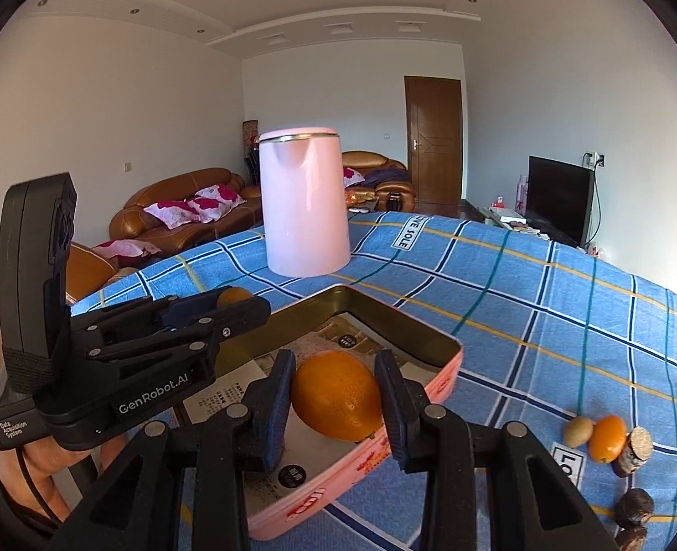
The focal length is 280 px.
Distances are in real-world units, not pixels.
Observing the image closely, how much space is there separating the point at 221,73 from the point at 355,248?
14.396 feet

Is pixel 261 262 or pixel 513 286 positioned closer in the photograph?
pixel 513 286

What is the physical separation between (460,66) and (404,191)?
8.177 feet

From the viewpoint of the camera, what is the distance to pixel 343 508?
0.420 feet

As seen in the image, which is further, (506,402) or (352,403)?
(506,402)

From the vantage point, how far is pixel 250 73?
3.574 metres

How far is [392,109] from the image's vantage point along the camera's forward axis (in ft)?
11.987

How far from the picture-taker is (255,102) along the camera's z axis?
3.797 m

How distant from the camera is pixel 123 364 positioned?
84 mm

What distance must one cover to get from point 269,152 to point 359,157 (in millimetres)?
3643

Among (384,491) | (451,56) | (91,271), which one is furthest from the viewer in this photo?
(451,56)

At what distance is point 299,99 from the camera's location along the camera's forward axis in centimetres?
373.1

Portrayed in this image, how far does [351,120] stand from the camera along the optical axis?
3798 millimetres

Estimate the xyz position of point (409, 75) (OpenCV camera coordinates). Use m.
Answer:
(1.079, -3.031, 3.360)

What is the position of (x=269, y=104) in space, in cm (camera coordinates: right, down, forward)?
(-109.3, -274.8, 380.4)

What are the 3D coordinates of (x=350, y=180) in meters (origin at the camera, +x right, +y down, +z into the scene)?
(0.156, -1.186, 3.371)

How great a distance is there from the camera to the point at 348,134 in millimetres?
3902

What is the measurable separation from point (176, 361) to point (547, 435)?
0.824ft

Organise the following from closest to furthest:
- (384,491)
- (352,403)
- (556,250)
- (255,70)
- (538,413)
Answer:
(352,403), (384,491), (538,413), (556,250), (255,70)

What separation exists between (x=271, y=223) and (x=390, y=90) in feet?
13.864

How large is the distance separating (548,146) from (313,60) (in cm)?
358.8

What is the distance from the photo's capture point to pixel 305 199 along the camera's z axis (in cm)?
37.4

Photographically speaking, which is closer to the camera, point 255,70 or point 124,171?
point 124,171
